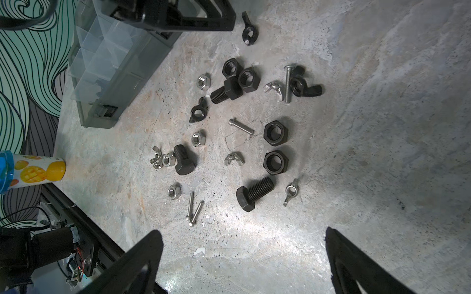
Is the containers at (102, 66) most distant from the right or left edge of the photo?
Right
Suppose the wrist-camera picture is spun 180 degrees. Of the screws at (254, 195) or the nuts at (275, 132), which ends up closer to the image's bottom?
The nuts
